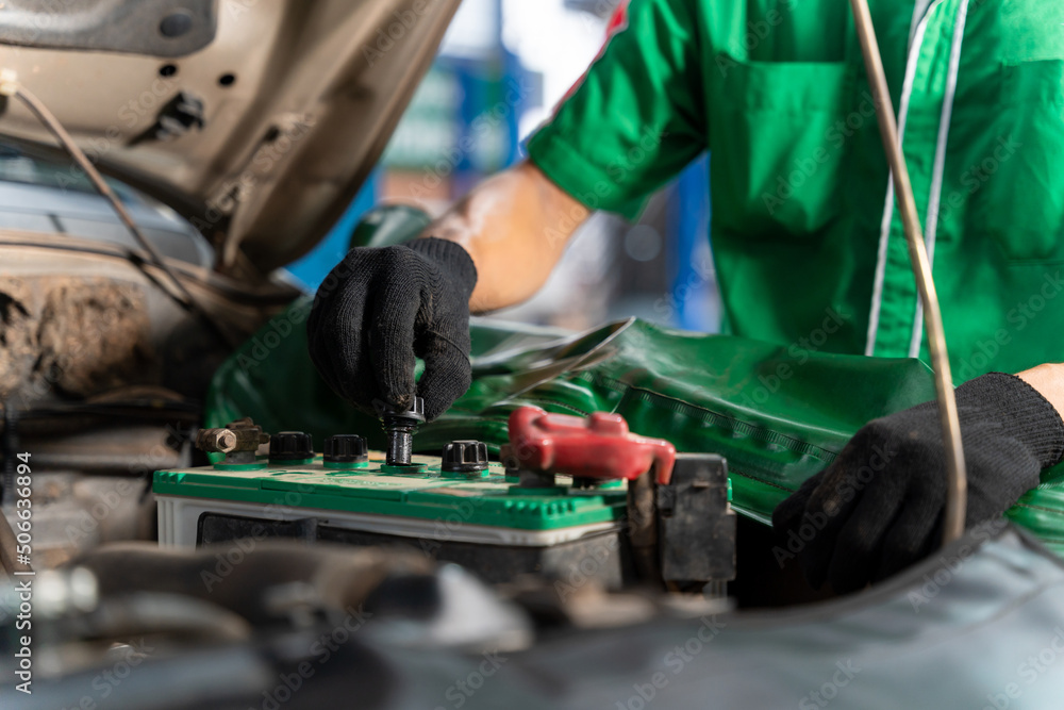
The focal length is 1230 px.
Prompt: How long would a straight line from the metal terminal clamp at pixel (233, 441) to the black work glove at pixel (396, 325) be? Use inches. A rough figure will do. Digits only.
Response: 5

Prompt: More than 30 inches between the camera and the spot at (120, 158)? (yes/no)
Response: Yes

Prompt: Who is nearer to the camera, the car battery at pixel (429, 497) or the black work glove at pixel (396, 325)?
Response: car battery

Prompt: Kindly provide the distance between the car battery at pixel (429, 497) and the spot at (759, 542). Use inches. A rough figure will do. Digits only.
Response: 9

